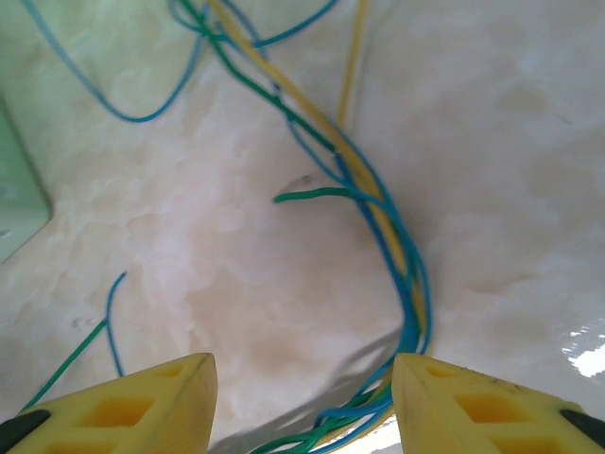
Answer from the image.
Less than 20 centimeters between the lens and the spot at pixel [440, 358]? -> Yep.
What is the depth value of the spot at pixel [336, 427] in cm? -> 13.9
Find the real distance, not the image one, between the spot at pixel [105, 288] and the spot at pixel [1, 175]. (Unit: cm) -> 7.7
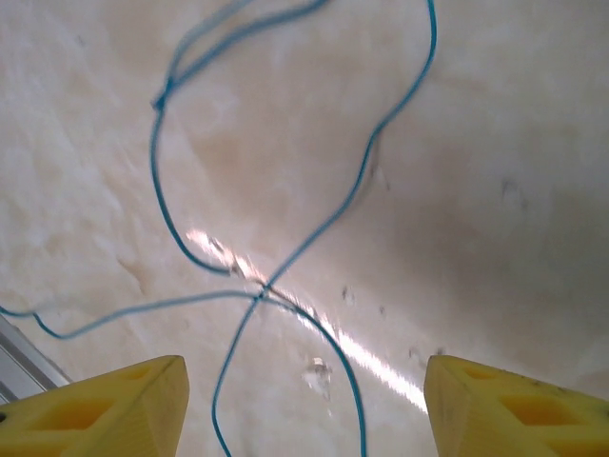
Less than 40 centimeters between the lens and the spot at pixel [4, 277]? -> Yep.
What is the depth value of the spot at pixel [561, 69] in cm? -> 13.5
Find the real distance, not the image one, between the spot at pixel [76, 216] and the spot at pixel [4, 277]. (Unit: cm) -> 7.4
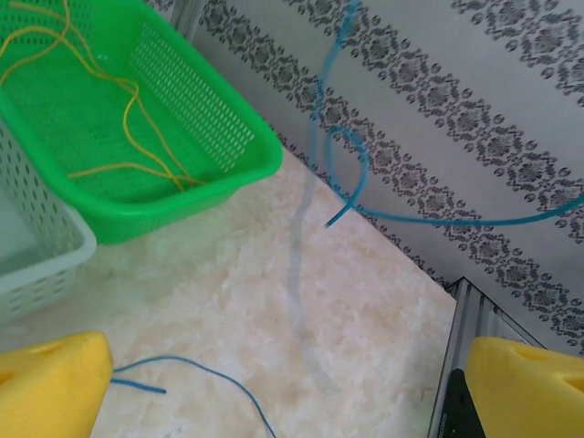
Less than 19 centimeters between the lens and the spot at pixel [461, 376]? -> Nope.
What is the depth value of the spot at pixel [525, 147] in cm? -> 52.1
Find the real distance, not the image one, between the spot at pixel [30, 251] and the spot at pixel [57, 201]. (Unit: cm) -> 7.8
